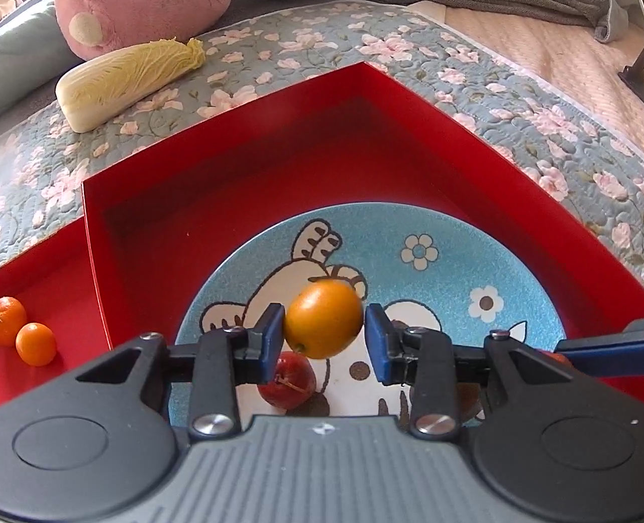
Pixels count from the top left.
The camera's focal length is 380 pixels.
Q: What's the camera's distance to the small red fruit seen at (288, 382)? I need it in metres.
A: Looks like 0.171 meters.
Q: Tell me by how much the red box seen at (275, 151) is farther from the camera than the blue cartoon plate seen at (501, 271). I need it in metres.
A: Estimated 0.085 meters.
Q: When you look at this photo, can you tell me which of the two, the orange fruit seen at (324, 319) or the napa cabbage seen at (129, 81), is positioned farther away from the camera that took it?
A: I'd go with the napa cabbage.
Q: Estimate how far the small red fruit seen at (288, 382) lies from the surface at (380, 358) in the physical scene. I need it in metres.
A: The distance is about 0.072 meters.
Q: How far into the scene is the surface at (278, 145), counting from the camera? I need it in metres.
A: 0.283 meters or so.
